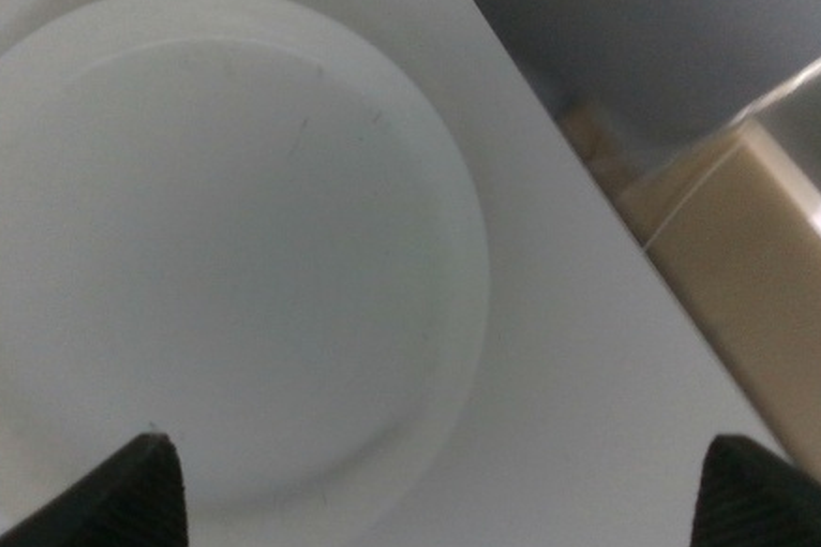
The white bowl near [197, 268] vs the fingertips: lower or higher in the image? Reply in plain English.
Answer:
The white bowl near [197, 268] is higher in the image.
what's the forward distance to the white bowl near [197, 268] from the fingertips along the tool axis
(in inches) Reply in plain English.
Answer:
The approach depth from the fingertips to the white bowl near [197, 268] is about 6.2 inches.
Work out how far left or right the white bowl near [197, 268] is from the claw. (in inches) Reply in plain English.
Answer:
Centering the tool tip on the white bowl near [197, 268] calls for a sideways translation of 2.7 inches left.
